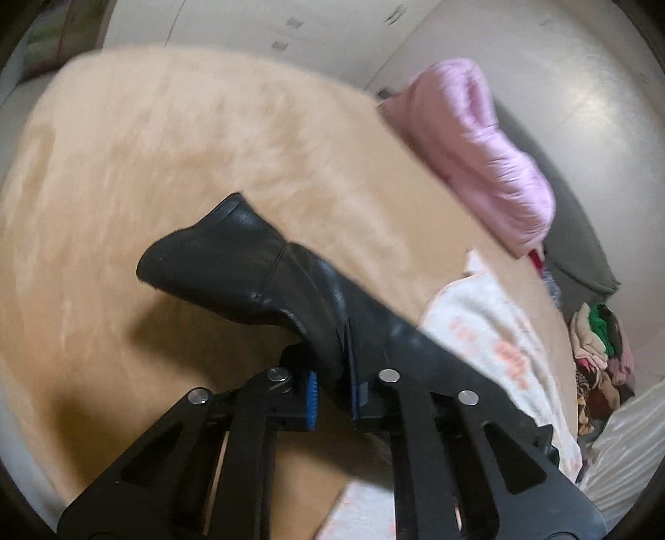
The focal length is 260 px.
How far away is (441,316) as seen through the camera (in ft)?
1.005

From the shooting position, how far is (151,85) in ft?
0.819

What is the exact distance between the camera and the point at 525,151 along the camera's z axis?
131.8cm

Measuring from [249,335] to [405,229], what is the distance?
30.7cm

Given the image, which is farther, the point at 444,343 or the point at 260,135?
the point at 260,135

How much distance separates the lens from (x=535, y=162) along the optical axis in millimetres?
1301

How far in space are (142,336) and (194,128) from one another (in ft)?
0.845

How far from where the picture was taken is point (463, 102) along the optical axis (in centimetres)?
56.4

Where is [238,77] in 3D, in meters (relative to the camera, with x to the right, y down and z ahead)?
(-0.193, -0.383, 0.394)

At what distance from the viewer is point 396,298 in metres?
0.285

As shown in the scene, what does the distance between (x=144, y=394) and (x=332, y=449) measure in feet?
0.428

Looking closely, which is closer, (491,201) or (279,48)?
(491,201)

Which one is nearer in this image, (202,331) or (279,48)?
(202,331)

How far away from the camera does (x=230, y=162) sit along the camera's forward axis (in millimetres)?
255

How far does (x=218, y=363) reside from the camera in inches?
5.63

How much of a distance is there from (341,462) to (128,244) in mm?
224

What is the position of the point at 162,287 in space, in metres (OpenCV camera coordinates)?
(-0.063, 0.009, 0.080)
